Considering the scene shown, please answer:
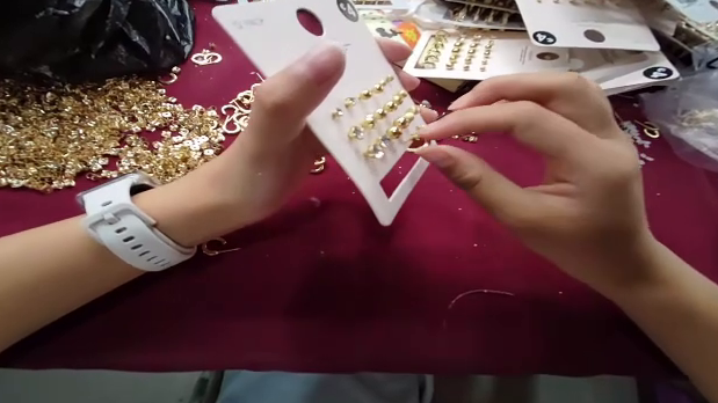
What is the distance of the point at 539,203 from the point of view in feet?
0.475

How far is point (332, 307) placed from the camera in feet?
0.652

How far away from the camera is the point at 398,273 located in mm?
212

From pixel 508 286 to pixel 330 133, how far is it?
6.61 inches

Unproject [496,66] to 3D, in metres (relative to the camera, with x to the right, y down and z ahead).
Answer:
(0.097, -0.128, 0.253)

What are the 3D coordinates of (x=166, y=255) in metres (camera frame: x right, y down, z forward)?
(-0.077, 0.028, 0.145)

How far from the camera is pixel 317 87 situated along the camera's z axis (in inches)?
3.69

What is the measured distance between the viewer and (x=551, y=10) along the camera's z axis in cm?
22.7

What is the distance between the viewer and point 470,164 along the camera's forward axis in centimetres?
14.4

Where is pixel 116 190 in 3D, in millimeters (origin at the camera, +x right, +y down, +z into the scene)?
(-95, -6, 136)

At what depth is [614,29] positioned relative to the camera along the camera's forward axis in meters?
0.229

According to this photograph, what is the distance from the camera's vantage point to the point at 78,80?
0.663ft

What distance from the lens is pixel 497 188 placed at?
5.77 inches
